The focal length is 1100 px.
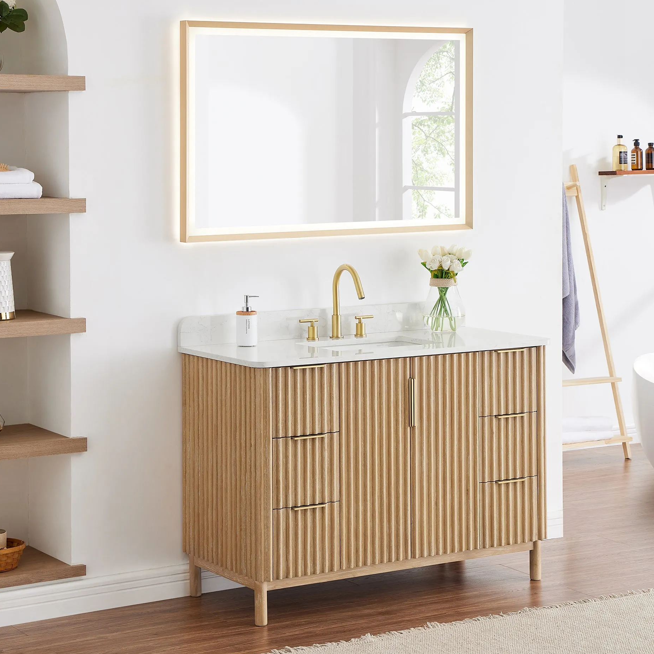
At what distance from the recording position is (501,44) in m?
4.10

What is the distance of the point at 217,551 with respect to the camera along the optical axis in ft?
11.5

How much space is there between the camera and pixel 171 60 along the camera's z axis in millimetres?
3551

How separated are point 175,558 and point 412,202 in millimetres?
1510

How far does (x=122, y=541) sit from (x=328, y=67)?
174 cm

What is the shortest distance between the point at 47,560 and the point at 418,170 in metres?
1.87

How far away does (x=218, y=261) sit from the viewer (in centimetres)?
368

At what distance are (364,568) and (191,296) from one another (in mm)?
1044

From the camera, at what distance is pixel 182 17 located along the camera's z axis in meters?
3.56

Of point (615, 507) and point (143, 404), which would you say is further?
point (615, 507)

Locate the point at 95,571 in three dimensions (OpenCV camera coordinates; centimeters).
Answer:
(-75, 79, 356)

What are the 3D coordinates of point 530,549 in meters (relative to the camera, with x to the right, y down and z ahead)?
(0.70, 0.76, 3.78)

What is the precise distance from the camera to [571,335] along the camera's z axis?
208 inches

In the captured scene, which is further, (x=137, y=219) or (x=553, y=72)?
(x=553, y=72)

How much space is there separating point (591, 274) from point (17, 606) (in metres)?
3.39

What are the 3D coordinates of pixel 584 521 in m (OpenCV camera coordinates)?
(1.06, 0.80, 4.55)

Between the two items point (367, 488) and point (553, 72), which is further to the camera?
point (553, 72)

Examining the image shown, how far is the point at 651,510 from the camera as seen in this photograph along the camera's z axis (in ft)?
15.4

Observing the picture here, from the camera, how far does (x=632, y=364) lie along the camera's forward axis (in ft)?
19.1

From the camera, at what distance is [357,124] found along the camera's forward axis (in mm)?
3880

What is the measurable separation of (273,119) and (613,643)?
1.98 meters
